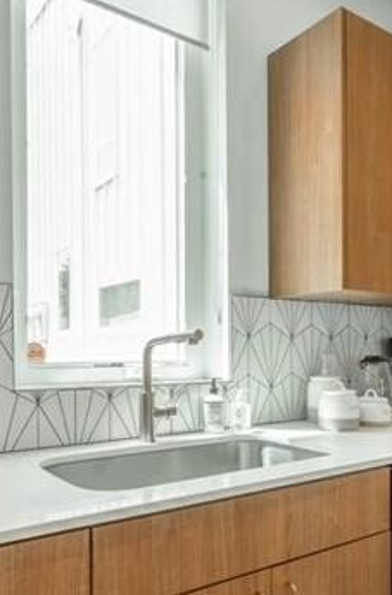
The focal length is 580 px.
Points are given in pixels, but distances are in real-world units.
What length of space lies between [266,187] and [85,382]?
1.00 metres

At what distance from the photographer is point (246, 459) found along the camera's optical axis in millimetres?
1784

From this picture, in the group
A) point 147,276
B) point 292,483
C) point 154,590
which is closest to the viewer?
point 154,590

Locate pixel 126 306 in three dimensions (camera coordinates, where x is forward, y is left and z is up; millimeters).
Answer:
(1961, 233, -34)

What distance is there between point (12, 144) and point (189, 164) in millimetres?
675

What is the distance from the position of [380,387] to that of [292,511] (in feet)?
3.84

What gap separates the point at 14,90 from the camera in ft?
5.62

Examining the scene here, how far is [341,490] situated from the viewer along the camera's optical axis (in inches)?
51.9

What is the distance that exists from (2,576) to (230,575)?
466 mm

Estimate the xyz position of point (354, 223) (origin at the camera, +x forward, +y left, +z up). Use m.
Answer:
(1.90, -0.52, 0.24)

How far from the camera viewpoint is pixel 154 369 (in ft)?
6.31

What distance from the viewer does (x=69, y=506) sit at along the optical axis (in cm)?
98

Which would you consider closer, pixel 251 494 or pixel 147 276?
pixel 251 494

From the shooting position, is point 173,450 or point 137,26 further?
point 137,26

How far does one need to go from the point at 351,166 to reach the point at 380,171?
0.15 metres

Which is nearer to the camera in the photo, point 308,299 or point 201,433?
point 201,433

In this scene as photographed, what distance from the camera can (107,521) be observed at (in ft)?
3.19

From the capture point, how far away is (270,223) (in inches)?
85.5

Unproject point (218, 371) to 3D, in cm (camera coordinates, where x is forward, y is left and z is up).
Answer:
(205, -8, -27)

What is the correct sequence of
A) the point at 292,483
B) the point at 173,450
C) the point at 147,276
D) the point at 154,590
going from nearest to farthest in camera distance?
1. the point at 154,590
2. the point at 292,483
3. the point at 173,450
4. the point at 147,276

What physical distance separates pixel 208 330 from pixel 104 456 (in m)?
0.68

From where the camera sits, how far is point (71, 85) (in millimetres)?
1888

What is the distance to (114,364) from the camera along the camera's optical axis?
6.10 feet
